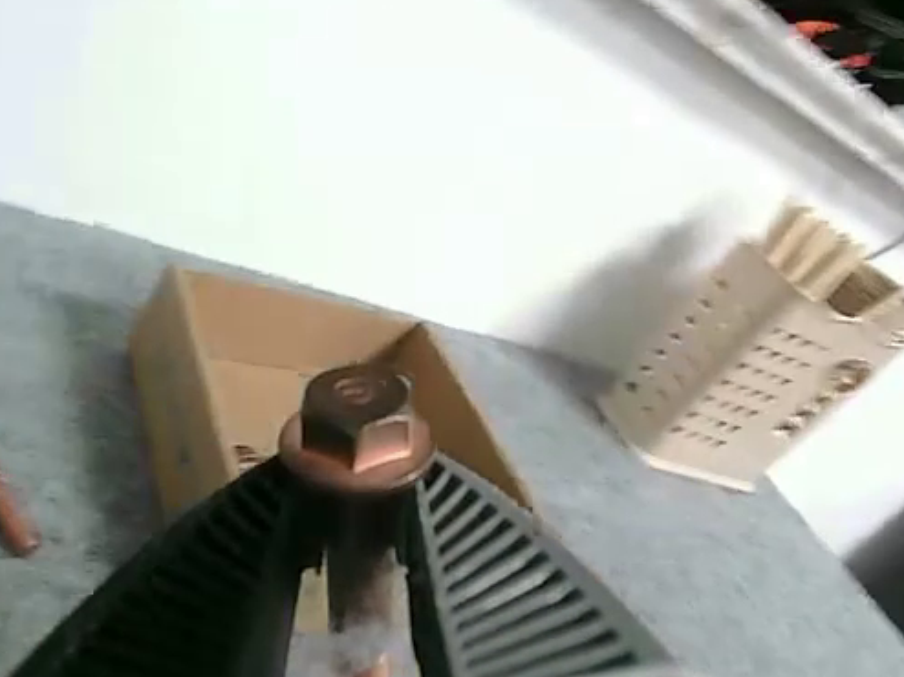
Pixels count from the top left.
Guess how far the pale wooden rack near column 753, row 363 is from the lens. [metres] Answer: 0.537 m.
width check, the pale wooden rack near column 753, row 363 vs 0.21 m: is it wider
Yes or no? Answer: No.
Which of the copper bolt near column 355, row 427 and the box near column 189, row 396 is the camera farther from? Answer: The box.
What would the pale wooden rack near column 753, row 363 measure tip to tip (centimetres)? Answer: 20.7 cm.
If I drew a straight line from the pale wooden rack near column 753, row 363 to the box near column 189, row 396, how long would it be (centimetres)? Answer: 38.0 cm.
